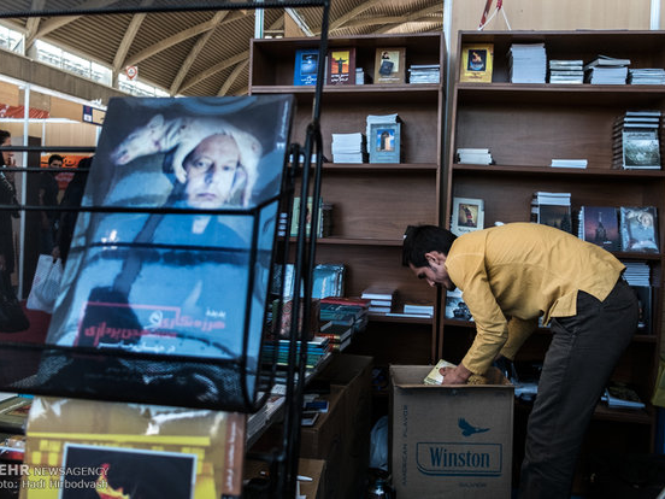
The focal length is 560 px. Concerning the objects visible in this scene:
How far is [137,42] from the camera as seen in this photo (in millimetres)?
10545

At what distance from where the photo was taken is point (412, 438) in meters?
2.15

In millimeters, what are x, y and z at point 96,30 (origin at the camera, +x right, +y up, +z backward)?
(-3932, 3654, -9388)

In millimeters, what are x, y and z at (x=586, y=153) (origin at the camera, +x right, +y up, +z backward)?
(1378, 520, -2982)

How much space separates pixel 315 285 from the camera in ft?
10.4

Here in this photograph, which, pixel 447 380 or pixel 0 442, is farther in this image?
pixel 447 380

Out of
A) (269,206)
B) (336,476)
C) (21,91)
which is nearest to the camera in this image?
(269,206)

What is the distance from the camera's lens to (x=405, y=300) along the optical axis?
3.19 meters

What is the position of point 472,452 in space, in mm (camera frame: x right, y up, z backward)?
(545, -787, -2141)

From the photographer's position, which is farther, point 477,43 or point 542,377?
point 477,43

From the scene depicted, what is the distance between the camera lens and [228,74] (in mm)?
14553

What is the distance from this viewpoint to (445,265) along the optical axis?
6.76 feet

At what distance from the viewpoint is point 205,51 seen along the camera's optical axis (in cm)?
1242

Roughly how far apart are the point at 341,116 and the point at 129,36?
325 inches

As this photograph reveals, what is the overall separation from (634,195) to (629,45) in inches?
30.4

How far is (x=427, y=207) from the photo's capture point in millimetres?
3153

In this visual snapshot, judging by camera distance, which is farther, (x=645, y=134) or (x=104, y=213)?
(x=645, y=134)

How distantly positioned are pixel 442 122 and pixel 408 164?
274 mm

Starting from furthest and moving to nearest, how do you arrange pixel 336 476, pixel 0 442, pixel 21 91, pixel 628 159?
pixel 21 91, pixel 628 159, pixel 336 476, pixel 0 442

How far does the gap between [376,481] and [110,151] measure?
5.63ft

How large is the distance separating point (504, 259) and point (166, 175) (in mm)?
1466

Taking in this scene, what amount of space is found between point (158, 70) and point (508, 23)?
33.1 ft

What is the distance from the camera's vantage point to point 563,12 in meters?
2.99
